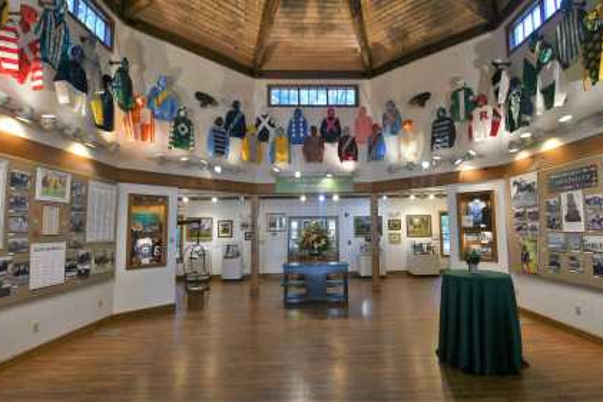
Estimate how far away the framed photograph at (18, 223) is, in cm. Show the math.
Edges: (7, 223), (28, 223)
Physical size: about 26.4 cm
Apparent size = 28 - 7 = 21 px
Focal length: about 330 px
Distance from the camera = focal length * physical size / apparent size = 330 * 26.4 / 21 = 414.9 cm
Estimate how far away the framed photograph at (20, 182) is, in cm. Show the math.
Edges: (8, 179), (31, 179)
Physical size: about 28.2 cm
Apparent size = 31 - 8 = 23 px
Distance from the camera = focal length * physical size / apparent size = 330 * 28.2 / 23 = 404.6 cm
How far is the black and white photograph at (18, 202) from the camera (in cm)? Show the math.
Edges: (7, 202), (29, 202)
Physical size: about 26.6 cm
Apparent size = 29 - 7 = 22 px
Distance from the camera = focal length * physical size / apparent size = 330 * 26.6 / 22 = 399.0 cm
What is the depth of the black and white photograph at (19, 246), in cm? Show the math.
Edges: (6, 245), (29, 245)
Physical size: about 27.4 cm
Apparent size = 29 - 6 = 23 px
Distance from the camera = focal length * physical size / apparent size = 330 * 27.4 / 23 = 393.1 cm
